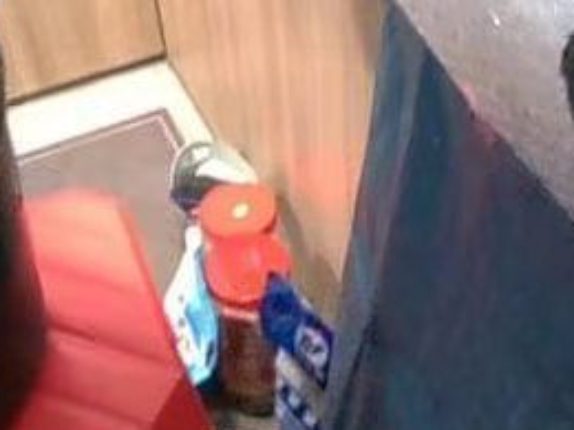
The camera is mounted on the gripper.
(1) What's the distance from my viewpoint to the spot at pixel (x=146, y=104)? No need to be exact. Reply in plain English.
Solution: Somewhere near 1.36 m.
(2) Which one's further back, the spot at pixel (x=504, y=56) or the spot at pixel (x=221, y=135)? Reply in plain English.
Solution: The spot at pixel (x=221, y=135) is the more distant one.
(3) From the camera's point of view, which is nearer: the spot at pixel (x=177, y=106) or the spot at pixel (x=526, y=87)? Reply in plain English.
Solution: The spot at pixel (x=526, y=87) sits closer.
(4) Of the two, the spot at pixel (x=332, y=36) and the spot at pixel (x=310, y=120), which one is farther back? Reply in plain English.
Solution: The spot at pixel (x=310, y=120) is more distant.
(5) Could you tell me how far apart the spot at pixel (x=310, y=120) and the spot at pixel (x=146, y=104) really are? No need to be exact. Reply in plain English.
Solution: The distance is about 0.60 m.
